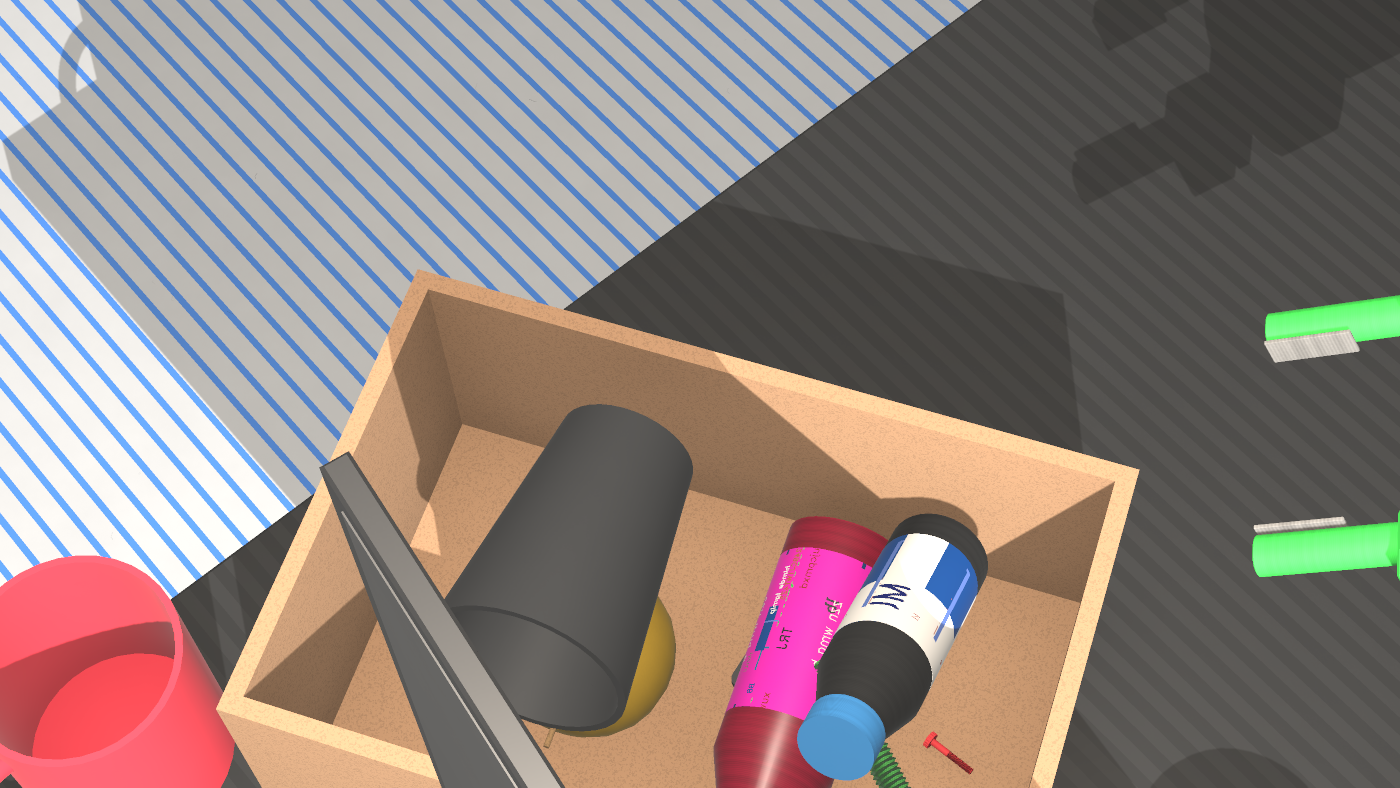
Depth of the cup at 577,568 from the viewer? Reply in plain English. From the look of it, the cup at 577,568 is 0.850 meters from the camera.
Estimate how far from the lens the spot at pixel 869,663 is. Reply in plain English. From the viewpoint of this photo, the spot at pixel 869,663 is 0.868 meters away.
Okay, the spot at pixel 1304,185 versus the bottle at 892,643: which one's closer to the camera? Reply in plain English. Of the spot at pixel 1304,185 and the bottle at 892,643, nearest the camera position is the bottle at 892,643.
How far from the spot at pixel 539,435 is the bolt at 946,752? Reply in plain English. The estimated distance from the spot at pixel 539,435 to the bolt at 946,752 is 0.227 meters.
